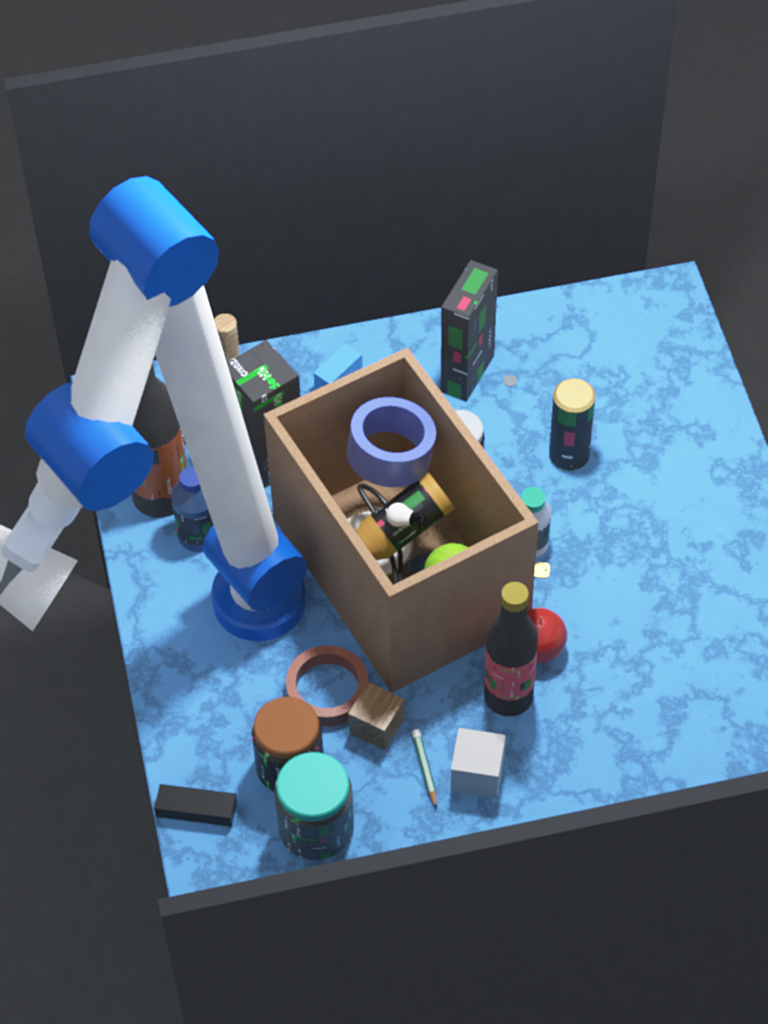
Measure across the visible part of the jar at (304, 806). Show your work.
Physical span ≈ 8.7 cm
Edges: (276, 810), (352, 802)
Apparent span = √((352 − 276)² + (810 − 802)²) = 76 px
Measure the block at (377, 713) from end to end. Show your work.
Physical span ≈ 6.7 cm
Edges: (364, 740), (388, 691)
Apparent span = √((388 − 364)² + (740 − 691)²) = 55 px
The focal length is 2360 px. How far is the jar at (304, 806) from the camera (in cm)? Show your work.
Depth = focal length × physical span / apparent span = 2360 × 8.7 / 76 = 270.2 cm
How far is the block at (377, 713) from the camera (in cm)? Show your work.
Depth = focal length × physical span / apparent span = 2360 × 6.7 / 55 = 287.5 cm
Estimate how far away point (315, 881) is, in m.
2.448
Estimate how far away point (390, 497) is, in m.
3.021
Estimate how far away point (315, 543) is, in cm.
287.5
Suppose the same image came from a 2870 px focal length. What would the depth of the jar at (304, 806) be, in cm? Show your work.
Depth = focal length × physical span / apparent span = 2870 × 8.7 / 76 = 328.5 cm
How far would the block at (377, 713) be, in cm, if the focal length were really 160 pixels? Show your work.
Depth = focal length × physical span / apparent span = 160 × 6.7 / 55 = 19.5 cm
